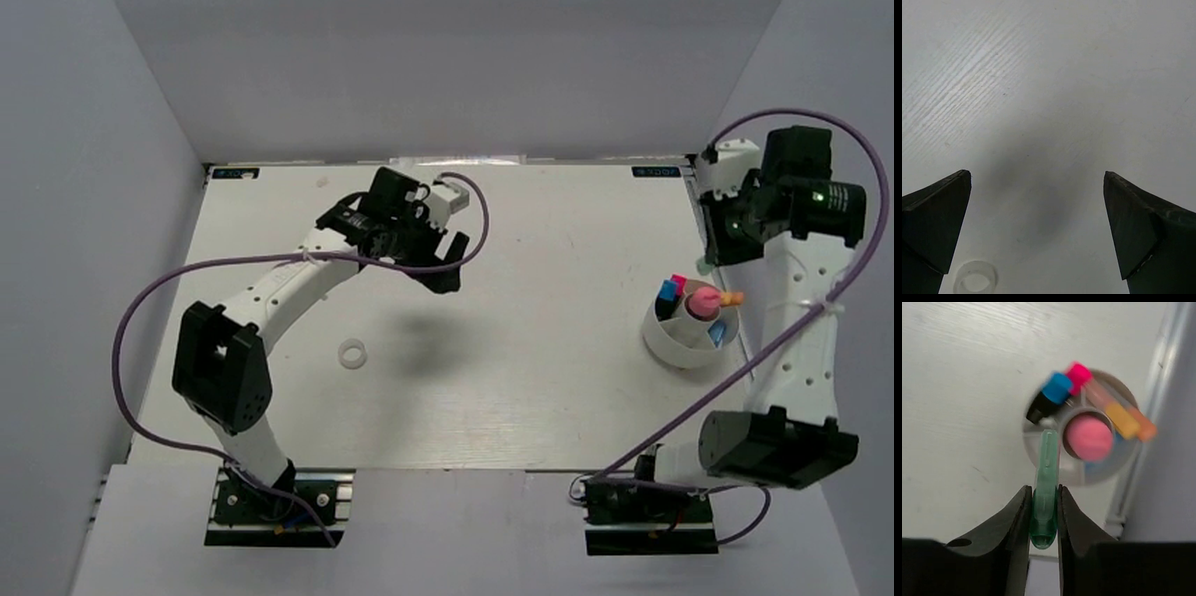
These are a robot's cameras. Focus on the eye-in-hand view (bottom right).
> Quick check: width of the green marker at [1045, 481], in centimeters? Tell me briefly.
1 centimetre, roughly.
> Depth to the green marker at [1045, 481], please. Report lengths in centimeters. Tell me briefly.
14 centimetres.
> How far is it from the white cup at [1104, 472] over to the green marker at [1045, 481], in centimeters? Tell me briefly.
Roughly 24 centimetres in a straight line.
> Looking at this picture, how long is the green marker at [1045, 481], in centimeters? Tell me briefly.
Best guess, 6 centimetres.
